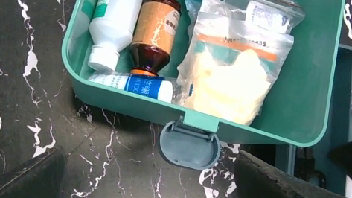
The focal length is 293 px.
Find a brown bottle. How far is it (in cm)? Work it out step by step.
Pixel: (154, 32)
Endpoints: (134, 30), (173, 40)
Span in the image = √((173 − 134)² + (40 − 30)²) = 40 px
True span ≈ 4.1 cm
Distance = focal length × true span / span in the image = 293 × 4.1 / 40 = 30.0 cm
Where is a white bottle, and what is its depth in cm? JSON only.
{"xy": [114, 17], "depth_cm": 28.5}
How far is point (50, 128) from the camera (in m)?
0.306
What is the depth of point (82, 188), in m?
0.307
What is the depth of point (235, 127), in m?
0.225
